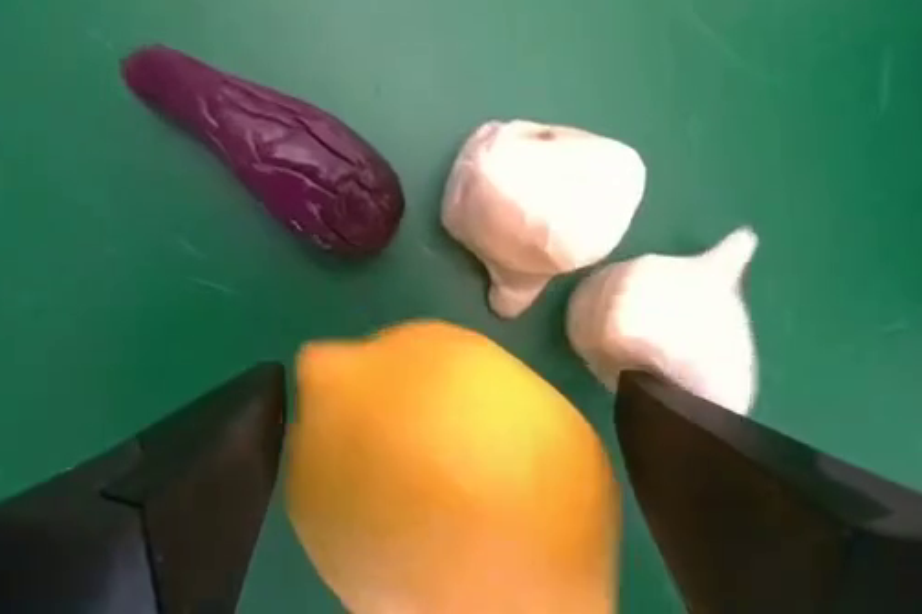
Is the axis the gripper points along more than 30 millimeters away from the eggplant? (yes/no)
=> yes
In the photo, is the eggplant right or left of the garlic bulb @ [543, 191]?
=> left
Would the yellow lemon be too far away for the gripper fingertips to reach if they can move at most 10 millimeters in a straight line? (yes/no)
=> yes
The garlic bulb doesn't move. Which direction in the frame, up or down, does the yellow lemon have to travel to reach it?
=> up
